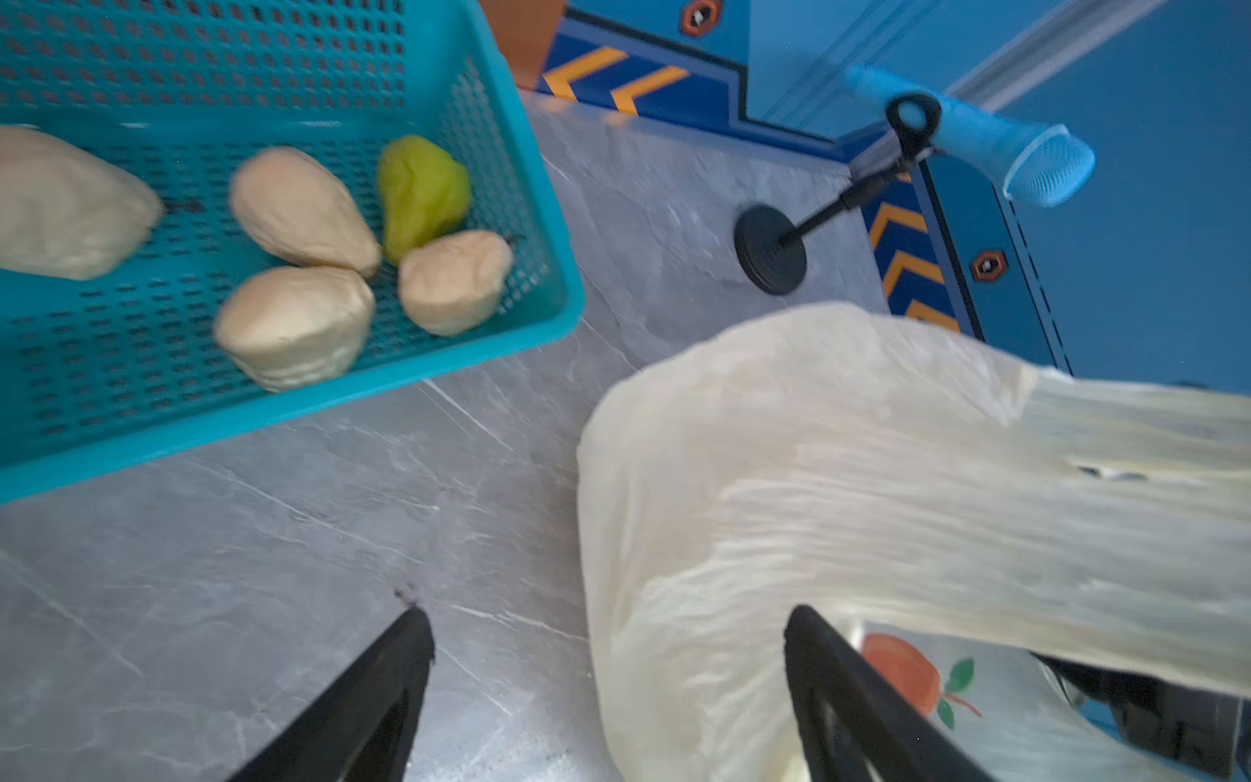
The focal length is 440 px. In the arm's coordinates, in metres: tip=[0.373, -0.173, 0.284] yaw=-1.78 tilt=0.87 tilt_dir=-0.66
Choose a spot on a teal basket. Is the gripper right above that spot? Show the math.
Teal basket: at (528, 170)
Spot straight below the gripper: (445, 556)
Error right in the image ≈ 0.018 m
Error up in the image ≈ 0.247 m
Image right, in the arm's axes = (cos(yaw), sin(yaw)) = (cos(-1.78), sin(-1.78)) = (-0.208, -0.978)
Image up, in the arm's axes = (-sin(yaw), cos(yaw)) = (0.978, -0.208)
Move = error right · image right + error up · image up = 0.018 · (-0.208, -0.978) + 0.247 · (0.978, -0.208) = (0.238, -0.069) m
New position = tip + move = (0.373, -0.173) + (0.238, -0.069) = (0.611, -0.242) m
Distance to move = √(0.238² + (-0.069)²) = 0.248 m
Lined up (within 0.02 m)? 0.248 ≥ 0.02, so no
